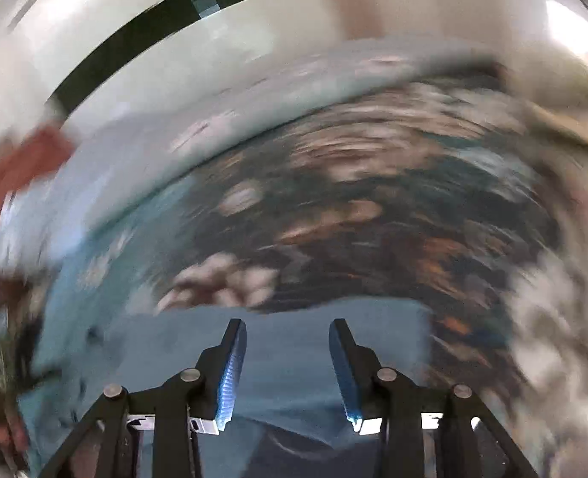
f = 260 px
### which is nearer, the spot at pixel (111, 313) or the spot at pixel (249, 292)
Format: JSON
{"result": "spot at pixel (249, 292)"}

### between the spot at pixel (148, 79) and the spot at pixel (84, 396) which is further from camera
Format: JSON
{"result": "spot at pixel (148, 79)"}

### The spot at pixel (113, 85) farther than the spot at pixel (388, 249) by? Give it in centimetres. Format: JSON
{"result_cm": 106.0}

### Give me the range from the camera to the spot at pixel (146, 299). Give it in centimetres. Format: JSON
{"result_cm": 30.9}

### How distant is the spot at pixel (388, 249) from the spot at pixel (148, 79)? Give it in centimetres. Format: JSON
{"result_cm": 191.1}

### If you stretched a string from the spot at pixel (249, 292) straight to the spot at pixel (111, 313), how long would it be? Give it in centimetres. Format: JSON
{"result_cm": 25.7}

